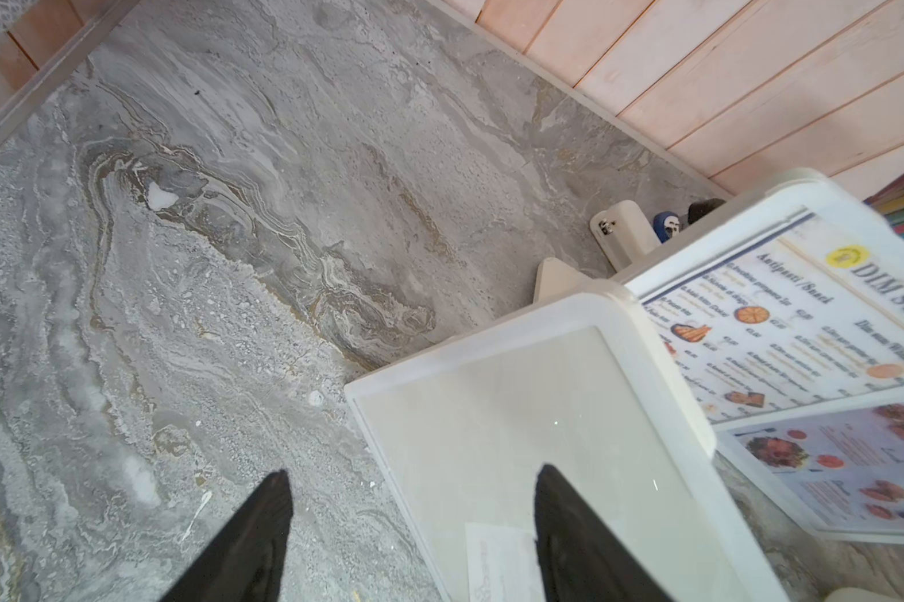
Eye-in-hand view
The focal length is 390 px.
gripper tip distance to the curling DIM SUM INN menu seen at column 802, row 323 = 9.2 in.
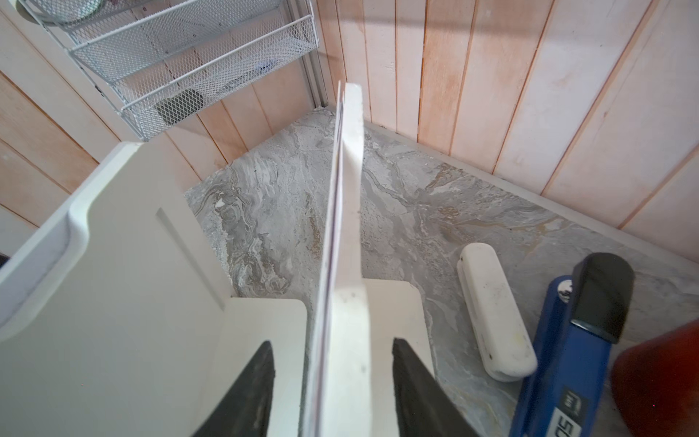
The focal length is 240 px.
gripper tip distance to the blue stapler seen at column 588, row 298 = 8.0 in.
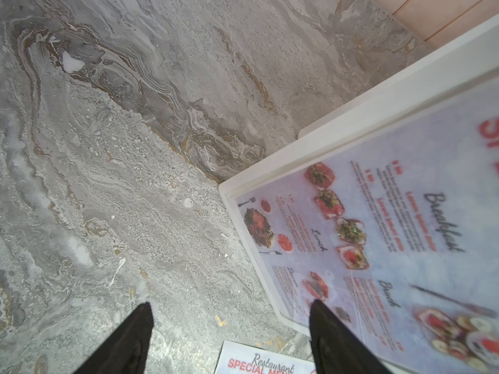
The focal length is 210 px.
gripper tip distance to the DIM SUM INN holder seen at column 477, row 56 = 5.0 in.
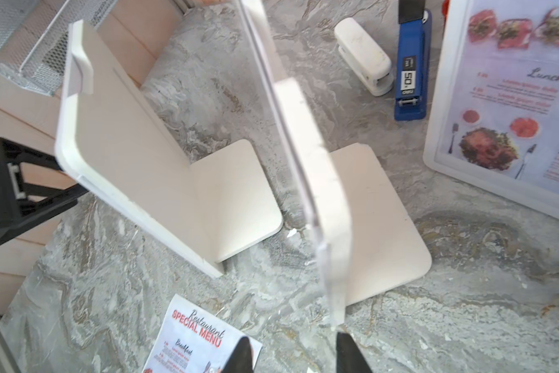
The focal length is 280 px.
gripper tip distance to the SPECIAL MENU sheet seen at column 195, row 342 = 10.9 in.
